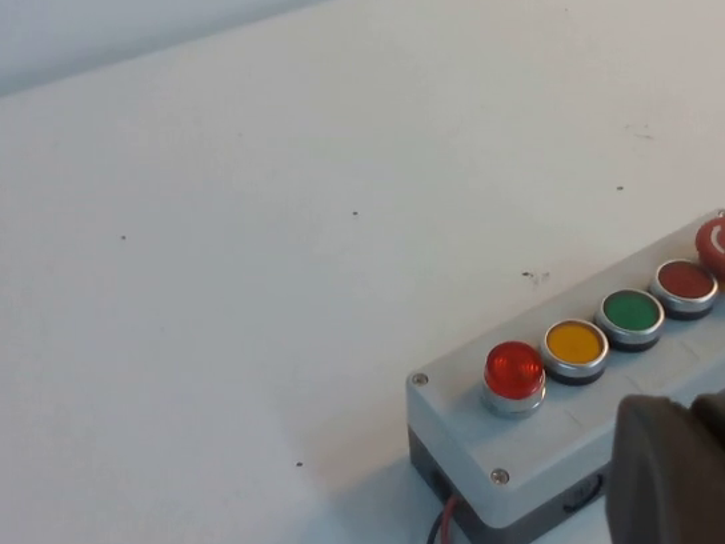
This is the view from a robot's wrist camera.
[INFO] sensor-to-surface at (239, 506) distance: 15.8 inches
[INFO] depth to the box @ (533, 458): 13.0 inches
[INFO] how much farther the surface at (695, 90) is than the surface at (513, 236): 3.6 inches
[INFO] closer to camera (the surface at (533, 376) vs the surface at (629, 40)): The surface at (533, 376)
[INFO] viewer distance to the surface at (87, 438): 17.3 inches
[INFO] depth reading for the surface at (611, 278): 15.6 inches
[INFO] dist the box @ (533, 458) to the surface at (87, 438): 9.7 inches
